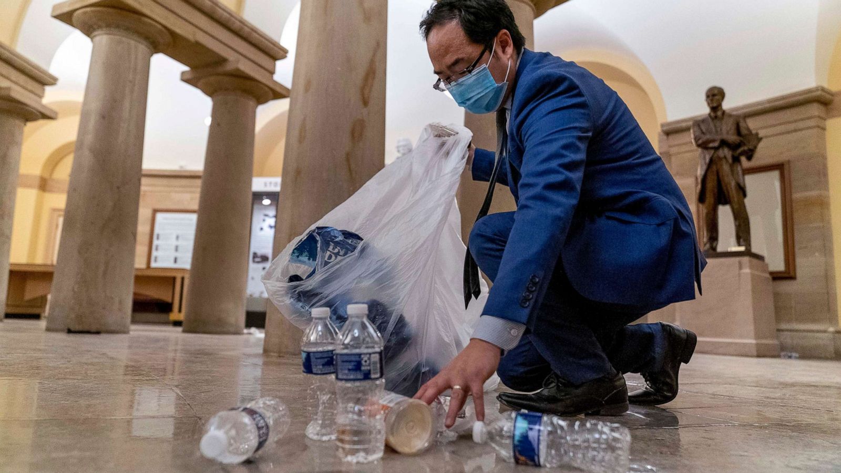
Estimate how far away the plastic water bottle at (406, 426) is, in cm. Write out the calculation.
Endpoints: (409, 397), (409, 454)
True span: about 10.9 cm
Span in the image = 454 - 397 = 57 px
Focal length: about 600 px
Depth = focal length * true span / span in the image = 600 * 10.9 / 57 = 114.7 cm
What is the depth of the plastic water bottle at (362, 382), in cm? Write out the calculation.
Endpoints: (358, 303), (360, 462)
True span: about 30.7 cm
Span in the image = sqrt((360 - 358)^2 + (462 - 303)^2) = 159 px
Depth = focal length * true span / span in the image = 600 * 30.7 / 159 = 115.8 cm
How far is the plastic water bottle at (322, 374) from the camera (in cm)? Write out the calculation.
Endpoints: (320, 307), (317, 441)
True span: about 30.0 cm
Span in the image = sqrt((320 - 317)^2 + (441 - 307)^2) = 134 px
Depth = focal length * true span / span in the image = 600 * 30.0 / 134 = 134.3 cm
